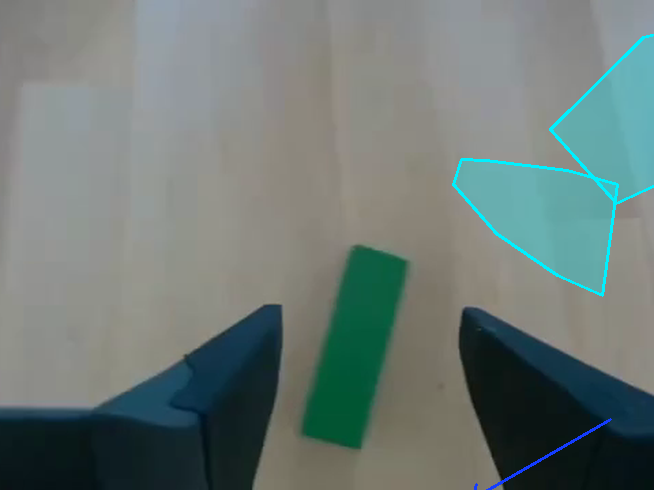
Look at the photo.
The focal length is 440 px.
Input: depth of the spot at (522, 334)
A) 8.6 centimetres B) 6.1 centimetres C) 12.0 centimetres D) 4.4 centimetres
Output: A)
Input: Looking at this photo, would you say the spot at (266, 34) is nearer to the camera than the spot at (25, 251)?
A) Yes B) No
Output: B)
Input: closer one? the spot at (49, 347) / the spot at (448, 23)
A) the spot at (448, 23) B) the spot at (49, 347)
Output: B)
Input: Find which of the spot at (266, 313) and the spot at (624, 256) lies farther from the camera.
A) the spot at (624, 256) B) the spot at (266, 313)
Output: A)
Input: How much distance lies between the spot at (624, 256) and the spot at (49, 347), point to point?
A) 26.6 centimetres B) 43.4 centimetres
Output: A)
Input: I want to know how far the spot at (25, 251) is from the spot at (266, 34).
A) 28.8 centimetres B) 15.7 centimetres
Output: B)
